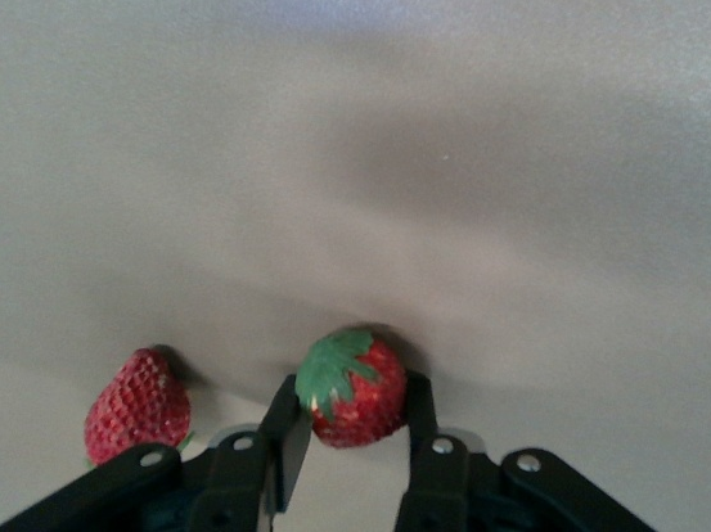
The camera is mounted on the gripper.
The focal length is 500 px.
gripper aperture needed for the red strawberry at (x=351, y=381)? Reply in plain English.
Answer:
About 2.9 cm, judging by the image.
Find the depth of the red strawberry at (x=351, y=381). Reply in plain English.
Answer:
Its depth is about 13.6 cm.
